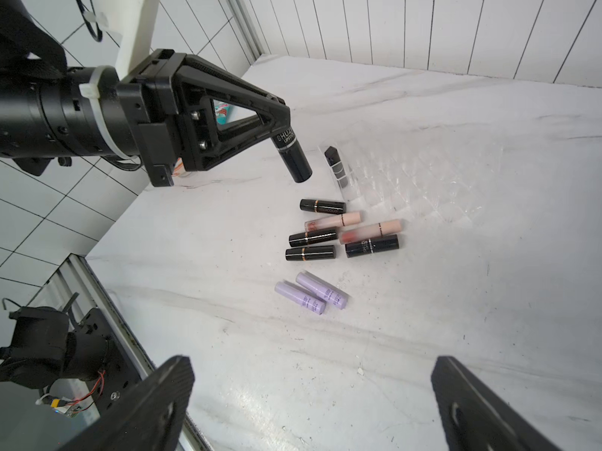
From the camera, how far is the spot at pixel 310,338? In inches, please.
Depth: 13.9 inches.
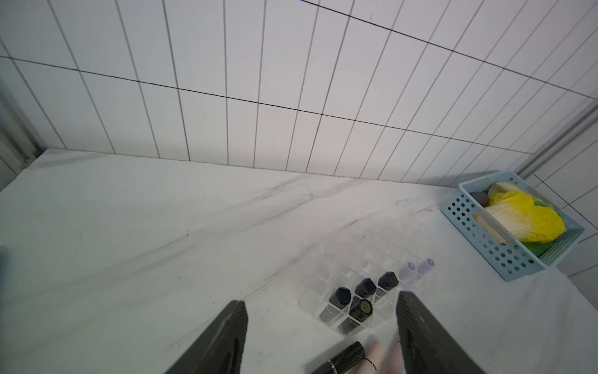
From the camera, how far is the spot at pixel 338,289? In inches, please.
Depth: 10.6 inches.
